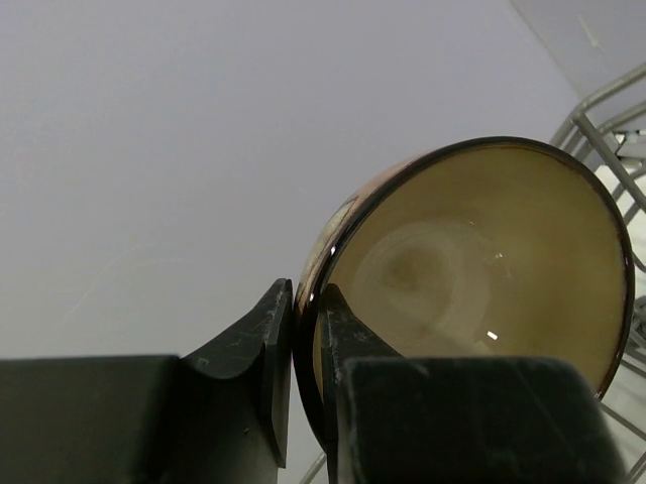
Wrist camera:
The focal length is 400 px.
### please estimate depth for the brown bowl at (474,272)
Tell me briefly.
About 17.5 centimeters from the camera.

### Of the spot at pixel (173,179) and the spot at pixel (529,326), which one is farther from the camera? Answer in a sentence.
That's the spot at pixel (173,179).

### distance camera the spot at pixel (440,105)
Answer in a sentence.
That's 31.0 centimeters.

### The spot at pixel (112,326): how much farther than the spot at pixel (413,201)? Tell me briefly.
13.9 centimeters farther.

